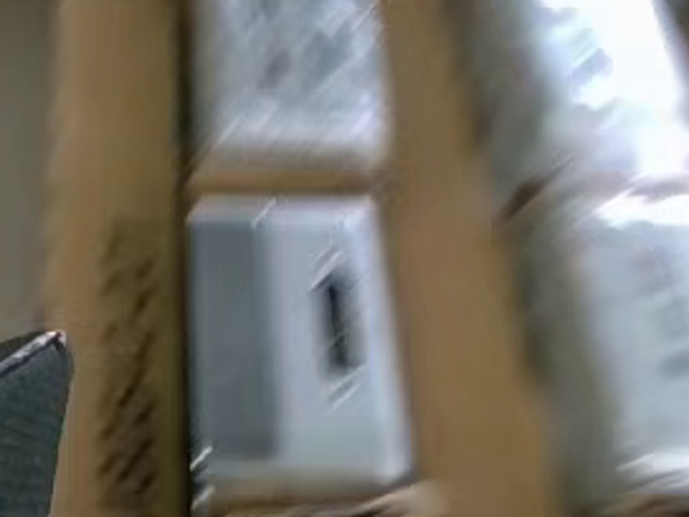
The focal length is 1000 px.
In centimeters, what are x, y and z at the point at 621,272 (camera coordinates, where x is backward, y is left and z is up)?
(-12.7, -3.5, -0.2)

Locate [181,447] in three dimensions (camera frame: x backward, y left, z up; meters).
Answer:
(-0.115, 0.019, -0.022)

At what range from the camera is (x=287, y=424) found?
112 mm

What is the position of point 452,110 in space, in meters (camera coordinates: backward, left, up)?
(-0.153, -0.016, 0.022)

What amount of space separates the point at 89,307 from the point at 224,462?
3.0cm

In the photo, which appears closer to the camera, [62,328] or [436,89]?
[62,328]

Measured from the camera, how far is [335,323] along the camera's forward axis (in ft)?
0.39

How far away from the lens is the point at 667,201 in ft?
0.44

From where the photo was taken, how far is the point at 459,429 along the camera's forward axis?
0.12m

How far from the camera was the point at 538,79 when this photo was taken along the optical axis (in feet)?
0.48

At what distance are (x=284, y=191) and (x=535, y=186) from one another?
0.03 m

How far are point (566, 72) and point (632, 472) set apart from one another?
0.06 meters

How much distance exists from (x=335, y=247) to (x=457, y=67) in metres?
0.05

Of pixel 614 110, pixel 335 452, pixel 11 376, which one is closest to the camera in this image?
pixel 11 376

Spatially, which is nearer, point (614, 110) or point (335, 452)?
point (335, 452)

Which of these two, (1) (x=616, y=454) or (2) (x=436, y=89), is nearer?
(1) (x=616, y=454)

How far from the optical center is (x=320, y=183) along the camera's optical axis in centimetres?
13.1

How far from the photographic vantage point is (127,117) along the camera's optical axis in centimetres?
14.3

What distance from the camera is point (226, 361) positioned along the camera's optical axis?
113mm

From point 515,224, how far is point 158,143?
2.02 inches

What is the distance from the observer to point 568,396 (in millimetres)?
120

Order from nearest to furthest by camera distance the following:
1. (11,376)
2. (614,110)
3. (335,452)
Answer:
(11,376) < (335,452) < (614,110)
